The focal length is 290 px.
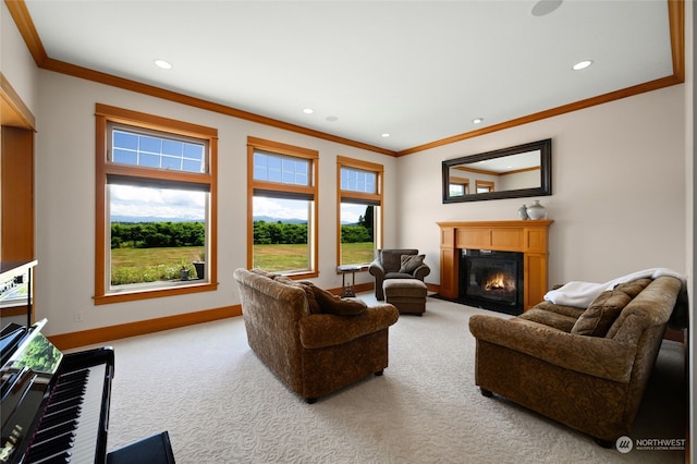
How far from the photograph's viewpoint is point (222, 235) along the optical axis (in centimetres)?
404

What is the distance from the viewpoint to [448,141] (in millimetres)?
5391

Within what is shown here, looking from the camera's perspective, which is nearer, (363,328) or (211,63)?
(363,328)

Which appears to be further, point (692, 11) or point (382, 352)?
point (382, 352)

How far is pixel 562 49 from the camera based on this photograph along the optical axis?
2695 millimetres

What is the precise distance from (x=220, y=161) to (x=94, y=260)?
1.86 m

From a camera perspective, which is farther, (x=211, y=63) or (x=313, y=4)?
(x=211, y=63)

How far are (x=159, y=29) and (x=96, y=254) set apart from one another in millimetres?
2422

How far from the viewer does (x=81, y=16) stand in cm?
231

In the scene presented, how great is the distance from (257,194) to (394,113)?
241 centimetres

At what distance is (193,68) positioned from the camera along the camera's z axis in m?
3.05

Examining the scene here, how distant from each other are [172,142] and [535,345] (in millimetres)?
4439

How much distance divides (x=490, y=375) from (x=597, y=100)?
12.6ft

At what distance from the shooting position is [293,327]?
2.04 meters

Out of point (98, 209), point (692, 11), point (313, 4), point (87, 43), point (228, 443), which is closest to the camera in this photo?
point (692, 11)

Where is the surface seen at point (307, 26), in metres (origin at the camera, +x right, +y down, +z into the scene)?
(-0.34, -1.73, 2.41)

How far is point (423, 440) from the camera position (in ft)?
5.65

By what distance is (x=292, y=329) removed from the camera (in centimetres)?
205

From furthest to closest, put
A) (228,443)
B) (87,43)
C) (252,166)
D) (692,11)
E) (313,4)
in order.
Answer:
1. (252,166)
2. (87,43)
3. (313,4)
4. (228,443)
5. (692,11)

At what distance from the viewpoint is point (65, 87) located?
9.87 ft

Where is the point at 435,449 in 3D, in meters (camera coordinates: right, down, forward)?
(0.50, 1.25, 1.65)

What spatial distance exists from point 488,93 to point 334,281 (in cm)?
377

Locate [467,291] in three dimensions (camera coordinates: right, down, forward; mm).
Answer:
(2142, 1066, 5148)
